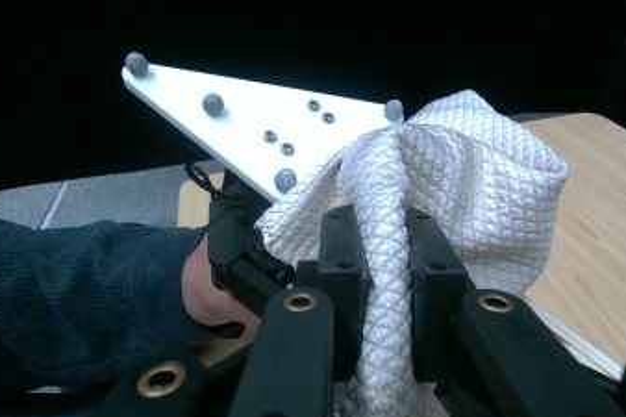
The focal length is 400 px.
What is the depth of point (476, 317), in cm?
6.7
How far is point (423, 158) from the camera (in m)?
0.125
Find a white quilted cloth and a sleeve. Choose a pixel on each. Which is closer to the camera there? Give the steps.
White quilted cloth: at (458, 164), depth ~ 12.8 cm
Sleeve: at (63, 308), depth ~ 24.2 cm
Depths: 12.8 < 24.2
Closer: white quilted cloth
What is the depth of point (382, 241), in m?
0.089
